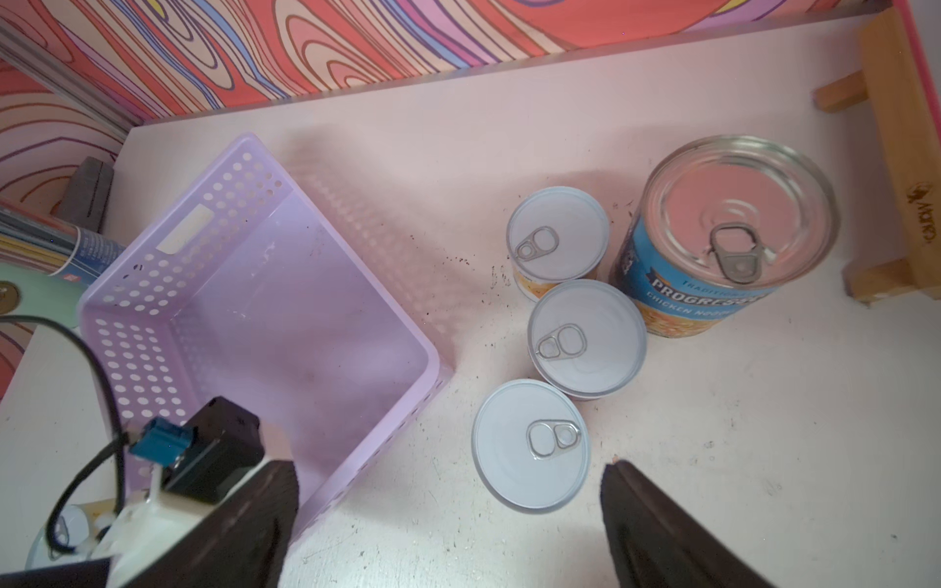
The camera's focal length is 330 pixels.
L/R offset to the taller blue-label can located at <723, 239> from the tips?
145 millimeters to the right

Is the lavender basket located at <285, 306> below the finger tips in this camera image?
No

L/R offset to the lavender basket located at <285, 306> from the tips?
196 millimeters to the left

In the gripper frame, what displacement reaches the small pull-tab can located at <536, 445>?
52 millimeters to the right, then 90 millimeters down, then 88 millimeters forward

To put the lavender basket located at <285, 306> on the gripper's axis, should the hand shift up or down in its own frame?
Down

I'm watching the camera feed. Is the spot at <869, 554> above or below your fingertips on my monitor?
Below

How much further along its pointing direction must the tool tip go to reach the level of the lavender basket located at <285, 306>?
Approximately 267 millimeters

